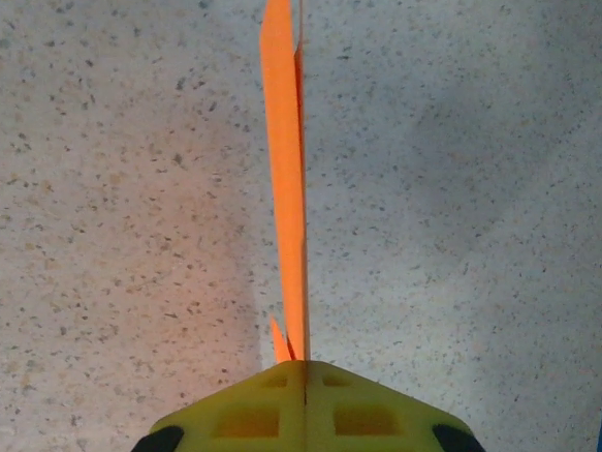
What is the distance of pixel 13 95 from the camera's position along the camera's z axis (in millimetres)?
146

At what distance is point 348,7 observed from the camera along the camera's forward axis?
8.26 inches

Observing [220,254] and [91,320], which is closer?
[91,320]

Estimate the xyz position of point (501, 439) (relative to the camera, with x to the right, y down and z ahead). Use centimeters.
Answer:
(14.8, 15.8, 29.4)

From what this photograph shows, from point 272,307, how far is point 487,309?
0.164 m

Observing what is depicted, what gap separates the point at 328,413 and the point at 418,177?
19.4cm

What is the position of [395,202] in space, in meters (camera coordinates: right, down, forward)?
(0.055, -0.014, 0.233)

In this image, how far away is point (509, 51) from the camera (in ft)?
0.886

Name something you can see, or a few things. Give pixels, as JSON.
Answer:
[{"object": "folded orange paper", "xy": [286, 167]}]

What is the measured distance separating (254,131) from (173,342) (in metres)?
0.103

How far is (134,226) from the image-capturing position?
0.553 feet

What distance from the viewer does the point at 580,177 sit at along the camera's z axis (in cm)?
32.0

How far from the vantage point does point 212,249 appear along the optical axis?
0.184 metres

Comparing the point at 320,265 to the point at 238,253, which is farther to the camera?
the point at 320,265

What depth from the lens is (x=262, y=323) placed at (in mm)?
199

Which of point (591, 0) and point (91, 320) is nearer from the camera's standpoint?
point (91, 320)

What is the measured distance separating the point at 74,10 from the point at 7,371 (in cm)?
13.9

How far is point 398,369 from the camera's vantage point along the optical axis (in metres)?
0.242
